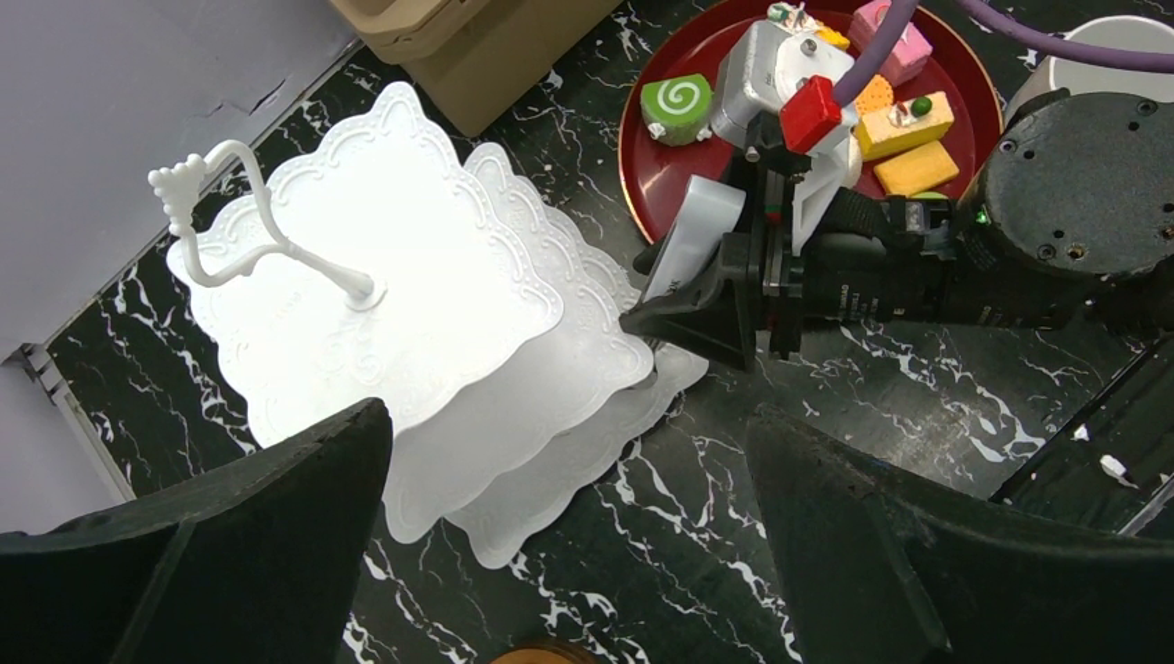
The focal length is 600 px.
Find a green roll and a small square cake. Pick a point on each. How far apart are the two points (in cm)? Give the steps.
Green roll: at (679, 97), depth ≈ 50.5 cm
Small square cake: at (907, 61), depth ≈ 47.4 cm
Gap across the image ≈ 17.9 cm
Depth gap = 50.5 − 47.4 = 3.1 cm
Distance = √(gap across the image² + depth gap²) = √(17.9² + 3.1²) = 18.2 cm
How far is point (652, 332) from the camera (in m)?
0.34
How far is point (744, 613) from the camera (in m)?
0.45
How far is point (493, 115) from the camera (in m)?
0.56
